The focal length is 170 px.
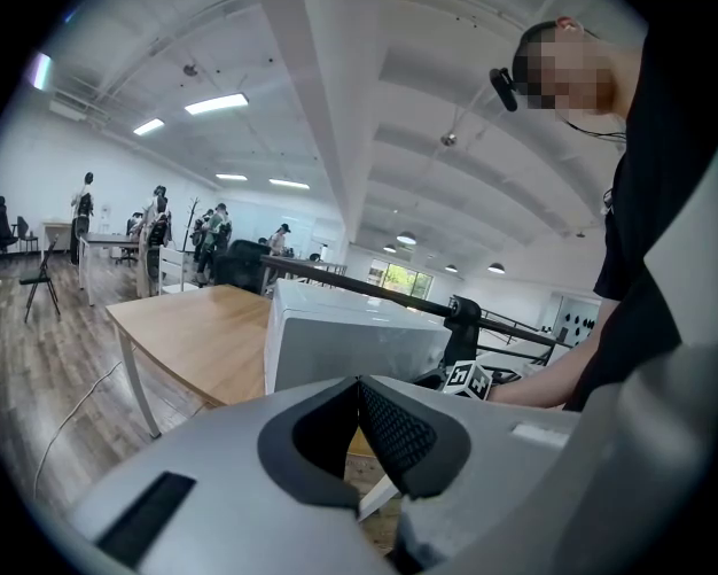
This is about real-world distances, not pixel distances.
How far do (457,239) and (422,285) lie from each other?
1978mm

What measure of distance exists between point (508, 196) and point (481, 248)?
2517 mm

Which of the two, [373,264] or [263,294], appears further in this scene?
[373,264]

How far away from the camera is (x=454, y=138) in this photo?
1476 mm

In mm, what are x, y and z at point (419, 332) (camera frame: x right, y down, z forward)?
(141, 105, 388)

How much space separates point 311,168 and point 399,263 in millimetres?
3985

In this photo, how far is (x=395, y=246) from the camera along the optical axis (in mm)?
5719

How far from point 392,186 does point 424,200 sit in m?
0.951

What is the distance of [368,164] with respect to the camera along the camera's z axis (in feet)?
11.669

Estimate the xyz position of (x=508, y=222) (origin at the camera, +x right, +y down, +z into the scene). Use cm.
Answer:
(405.8, -178.4, 368.8)

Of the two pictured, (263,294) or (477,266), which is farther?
(477,266)

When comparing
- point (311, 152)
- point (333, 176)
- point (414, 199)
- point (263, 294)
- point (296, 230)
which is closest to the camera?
point (263, 294)

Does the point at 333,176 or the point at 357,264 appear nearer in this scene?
the point at 333,176

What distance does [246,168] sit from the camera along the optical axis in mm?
4418

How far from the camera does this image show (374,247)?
5839mm

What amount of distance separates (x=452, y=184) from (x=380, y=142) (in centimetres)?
184.8

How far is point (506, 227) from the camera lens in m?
3.968

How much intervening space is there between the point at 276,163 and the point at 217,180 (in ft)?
7.512

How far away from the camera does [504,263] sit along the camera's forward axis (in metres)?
4.762

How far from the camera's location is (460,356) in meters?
1.025

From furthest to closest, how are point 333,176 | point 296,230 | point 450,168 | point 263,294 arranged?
point 296,230 → point 450,168 → point 333,176 → point 263,294

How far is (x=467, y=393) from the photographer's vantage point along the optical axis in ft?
0.843

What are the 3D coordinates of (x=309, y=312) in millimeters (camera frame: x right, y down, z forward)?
(-84, 43, 284)
